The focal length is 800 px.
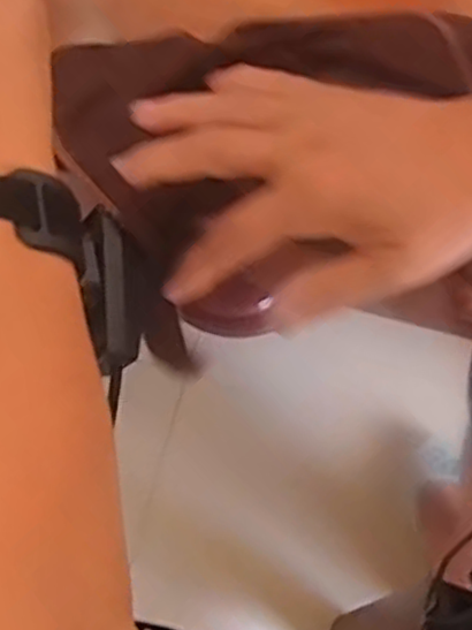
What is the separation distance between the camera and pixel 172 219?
33.8cm

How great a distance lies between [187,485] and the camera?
0.938 m

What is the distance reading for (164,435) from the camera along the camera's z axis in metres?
0.946

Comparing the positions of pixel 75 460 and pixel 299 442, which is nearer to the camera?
pixel 75 460

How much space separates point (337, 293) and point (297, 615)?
0.687 m

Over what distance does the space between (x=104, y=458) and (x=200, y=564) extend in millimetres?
712

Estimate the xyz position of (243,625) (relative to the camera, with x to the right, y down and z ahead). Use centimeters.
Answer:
(0.6, 33.6, 89.1)

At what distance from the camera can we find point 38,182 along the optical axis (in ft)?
0.924

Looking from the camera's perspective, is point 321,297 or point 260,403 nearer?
point 321,297

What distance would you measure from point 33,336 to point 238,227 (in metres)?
0.118

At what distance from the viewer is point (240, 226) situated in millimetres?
328

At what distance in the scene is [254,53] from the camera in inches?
14.50

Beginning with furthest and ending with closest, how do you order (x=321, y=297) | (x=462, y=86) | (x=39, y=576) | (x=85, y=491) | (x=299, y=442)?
1. (x=299, y=442)
2. (x=462, y=86)
3. (x=321, y=297)
4. (x=85, y=491)
5. (x=39, y=576)

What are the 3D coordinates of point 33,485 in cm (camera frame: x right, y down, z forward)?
(-5.2, 4.3, 20.3)

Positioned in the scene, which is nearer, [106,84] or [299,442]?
[106,84]

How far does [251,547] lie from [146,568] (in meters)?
0.130

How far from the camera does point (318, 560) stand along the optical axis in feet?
3.106

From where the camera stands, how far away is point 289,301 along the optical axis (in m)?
0.326

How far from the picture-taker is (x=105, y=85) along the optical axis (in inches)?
14.46

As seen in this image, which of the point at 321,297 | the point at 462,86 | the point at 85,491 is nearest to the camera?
the point at 85,491

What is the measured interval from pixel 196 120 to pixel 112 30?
75mm

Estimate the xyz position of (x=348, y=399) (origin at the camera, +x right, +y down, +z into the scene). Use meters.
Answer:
(0.137, 0.102, 0.999)

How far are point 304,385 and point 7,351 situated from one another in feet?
2.598
